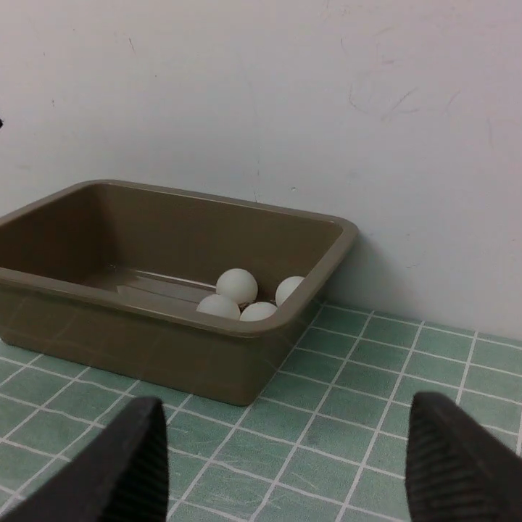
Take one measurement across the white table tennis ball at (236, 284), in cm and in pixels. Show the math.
Physical span ≈ 3.8 cm
Opposite edges: (220, 276), (256, 294)
Span in pixels = √((256 − 220)² + (294 − 276)²) = 40 px
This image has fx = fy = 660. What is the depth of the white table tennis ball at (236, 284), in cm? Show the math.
Depth = focal length × physical span / span in pixels = 660 × 3.8 / 40 = 62.7 cm
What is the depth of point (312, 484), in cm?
42.7
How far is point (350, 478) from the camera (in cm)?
43.4
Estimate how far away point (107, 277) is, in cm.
68.6
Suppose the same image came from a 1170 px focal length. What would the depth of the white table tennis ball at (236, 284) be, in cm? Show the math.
Depth = focal length × physical span / span in pixels = 1170 × 3.8 / 40 = 111.2 cm
